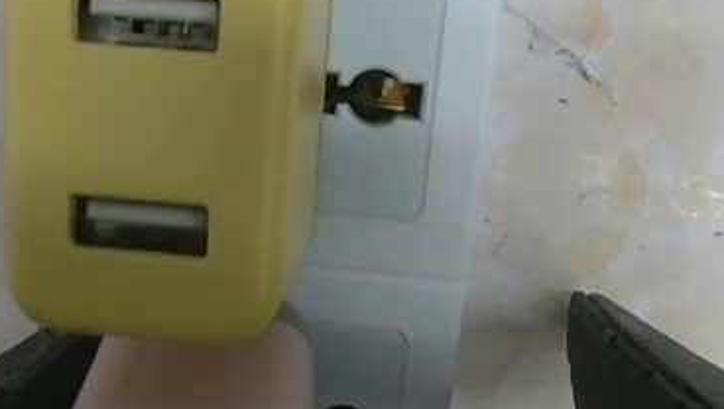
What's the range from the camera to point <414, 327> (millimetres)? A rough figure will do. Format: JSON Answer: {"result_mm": 122}
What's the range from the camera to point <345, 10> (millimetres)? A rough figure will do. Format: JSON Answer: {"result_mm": 113}
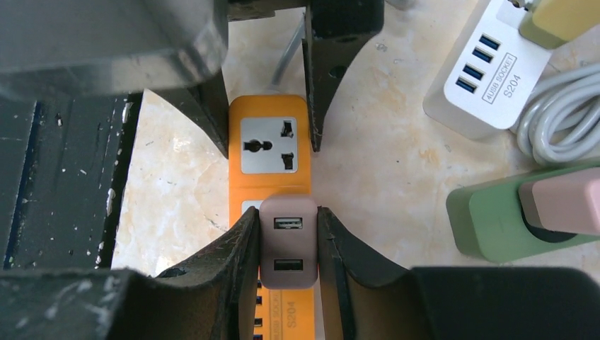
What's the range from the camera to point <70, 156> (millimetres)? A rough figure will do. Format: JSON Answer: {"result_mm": 214}
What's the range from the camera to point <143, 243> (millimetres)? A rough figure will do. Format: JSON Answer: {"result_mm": 211}
